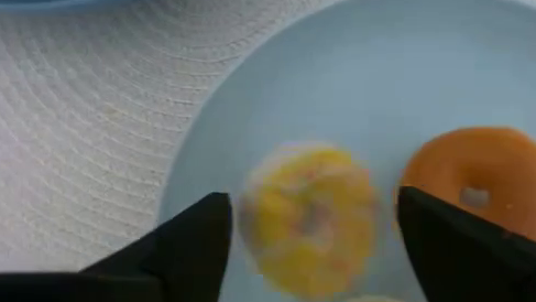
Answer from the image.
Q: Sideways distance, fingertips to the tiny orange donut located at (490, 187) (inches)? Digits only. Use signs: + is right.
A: 2.2
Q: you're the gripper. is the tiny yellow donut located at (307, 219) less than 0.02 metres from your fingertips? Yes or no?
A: yes
